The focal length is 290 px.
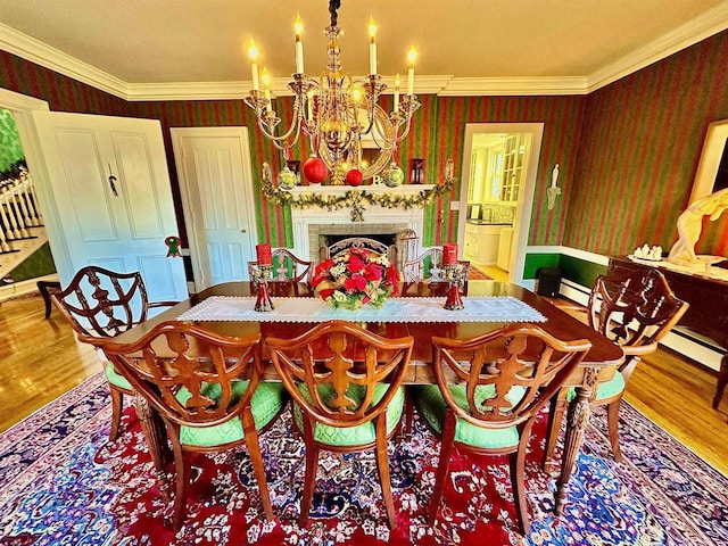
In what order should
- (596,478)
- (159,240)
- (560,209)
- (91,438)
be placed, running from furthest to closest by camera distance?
(560,209) > (159,240) > (91,438) > (596,478)

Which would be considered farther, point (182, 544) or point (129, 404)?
point (129, 404)

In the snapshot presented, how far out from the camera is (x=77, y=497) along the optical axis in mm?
1332

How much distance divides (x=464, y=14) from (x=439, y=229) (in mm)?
2179

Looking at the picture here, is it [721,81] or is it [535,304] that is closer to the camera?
[535,304]

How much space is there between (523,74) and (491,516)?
13.2ft

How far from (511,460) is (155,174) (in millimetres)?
3814

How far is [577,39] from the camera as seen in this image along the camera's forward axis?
2500mm

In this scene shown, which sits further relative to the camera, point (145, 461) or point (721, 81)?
point (721, 81)

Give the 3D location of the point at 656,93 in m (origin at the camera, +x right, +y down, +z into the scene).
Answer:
(2.67, -1.64, 2.66)

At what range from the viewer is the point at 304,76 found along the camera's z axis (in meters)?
1.36

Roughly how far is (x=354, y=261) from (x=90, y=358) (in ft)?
8.60

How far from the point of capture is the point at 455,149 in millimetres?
3645

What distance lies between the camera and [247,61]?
2.92 m

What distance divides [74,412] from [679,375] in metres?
4.20

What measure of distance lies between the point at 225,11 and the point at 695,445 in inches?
156

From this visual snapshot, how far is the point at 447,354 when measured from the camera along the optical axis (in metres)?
0.95

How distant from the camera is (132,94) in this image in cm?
351

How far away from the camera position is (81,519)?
48.9 inches

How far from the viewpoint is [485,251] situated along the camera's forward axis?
5672 millimetres

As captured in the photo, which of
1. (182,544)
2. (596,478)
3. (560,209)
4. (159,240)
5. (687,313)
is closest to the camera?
(182,544)

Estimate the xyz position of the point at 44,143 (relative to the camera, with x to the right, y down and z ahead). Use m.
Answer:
(-2.74, -1.11, 2.50)

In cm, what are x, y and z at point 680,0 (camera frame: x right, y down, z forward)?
(216, -186, 198)
